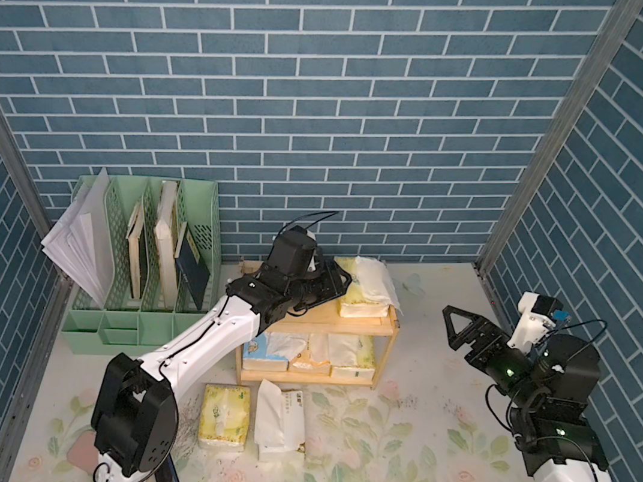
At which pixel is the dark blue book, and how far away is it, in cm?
(191, 262), 110.7 cm
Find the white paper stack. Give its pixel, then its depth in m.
(81, 248), 0.929 m
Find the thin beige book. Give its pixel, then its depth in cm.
(135, 229), 101.3 cm
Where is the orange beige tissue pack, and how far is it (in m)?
(304, 361), 0.960 m
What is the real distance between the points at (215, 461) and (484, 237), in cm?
93.0
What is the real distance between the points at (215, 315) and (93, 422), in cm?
20.5
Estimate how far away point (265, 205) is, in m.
1.12
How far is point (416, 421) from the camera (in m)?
0.95
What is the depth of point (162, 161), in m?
1.03
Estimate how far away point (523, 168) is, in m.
1.05
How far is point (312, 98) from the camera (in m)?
0.91
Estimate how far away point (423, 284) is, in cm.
120.5
